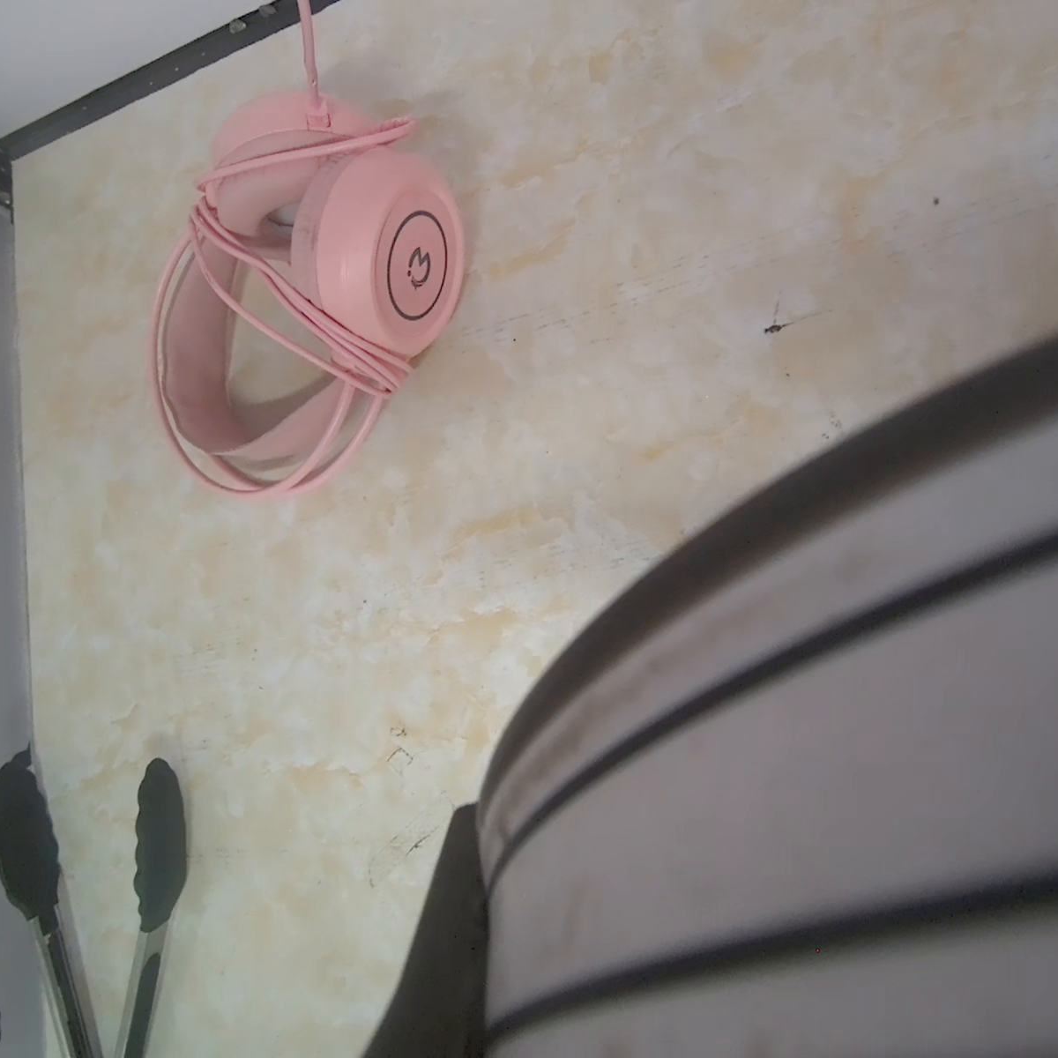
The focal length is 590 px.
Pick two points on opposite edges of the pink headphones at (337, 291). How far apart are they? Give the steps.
Physical size ≈ 15.2 cm
Edges: (196, 204), (426, 346)
Size in the image = √((426 − 196)² + (346 − 204)²) = 270 px
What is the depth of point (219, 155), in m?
0.312
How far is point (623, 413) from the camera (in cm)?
33.0
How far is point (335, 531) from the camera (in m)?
0.374
